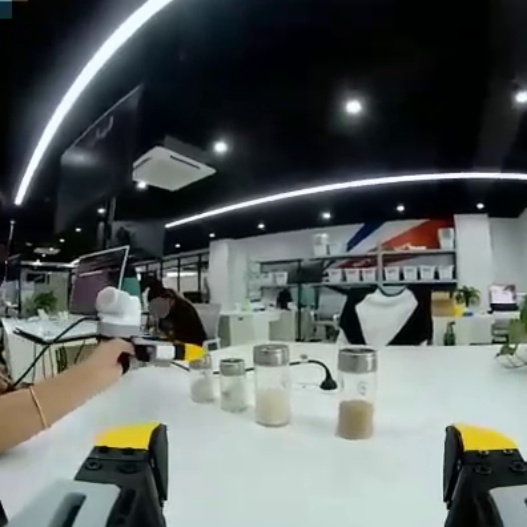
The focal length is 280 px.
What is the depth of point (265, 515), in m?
0.199
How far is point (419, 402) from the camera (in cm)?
46.7
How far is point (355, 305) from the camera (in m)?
1.357
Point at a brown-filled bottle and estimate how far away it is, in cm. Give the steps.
Position in the image: (355, 394)
Edge pixels: (340, 392), (375, 392)
Size in pixels = 375 - 340 = 35 px
Actual size: about 4.7 cm
Distance = focal length * actual size / size in pixels = 280 * 4.7 / 35 = 37.6 cm
